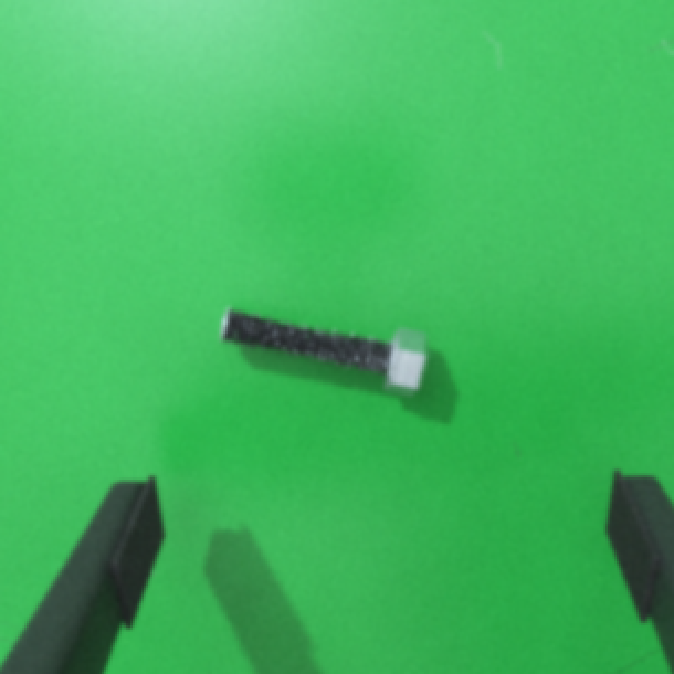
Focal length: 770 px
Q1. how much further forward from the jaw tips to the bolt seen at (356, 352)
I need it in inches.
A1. roughly 0.6 in

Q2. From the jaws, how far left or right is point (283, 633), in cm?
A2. left 1.8 cm

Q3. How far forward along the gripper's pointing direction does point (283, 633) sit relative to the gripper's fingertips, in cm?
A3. roughly 0.6 cm

